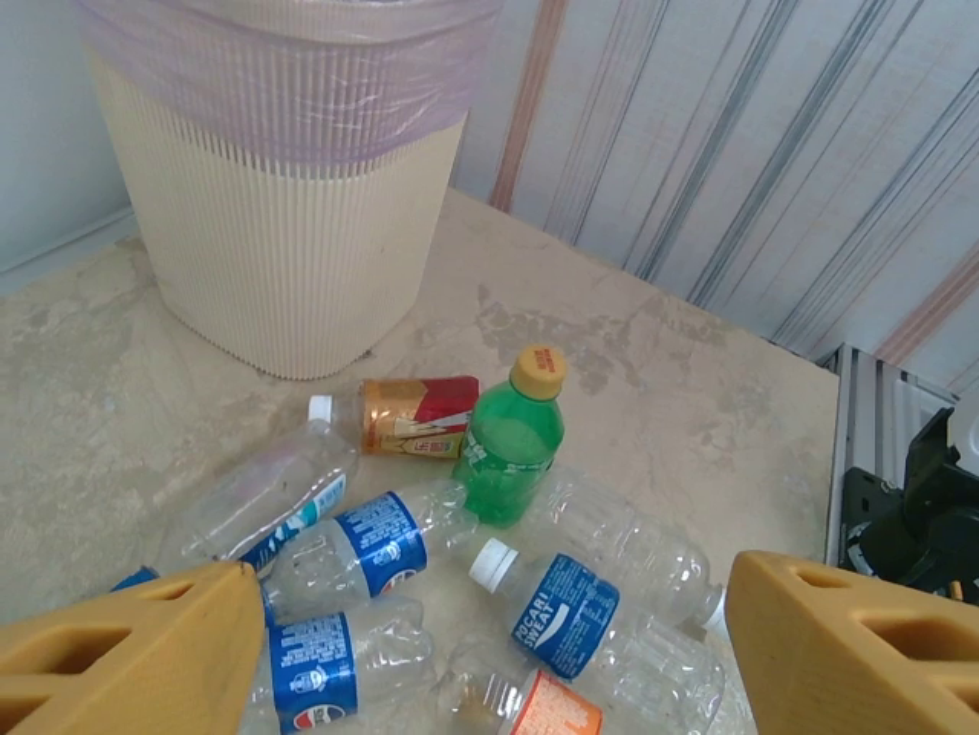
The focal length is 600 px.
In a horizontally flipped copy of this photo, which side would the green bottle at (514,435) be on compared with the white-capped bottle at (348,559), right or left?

left

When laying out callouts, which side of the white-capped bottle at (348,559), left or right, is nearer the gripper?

right

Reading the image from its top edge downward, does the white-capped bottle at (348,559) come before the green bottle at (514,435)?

no

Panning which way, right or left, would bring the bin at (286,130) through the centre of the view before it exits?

left

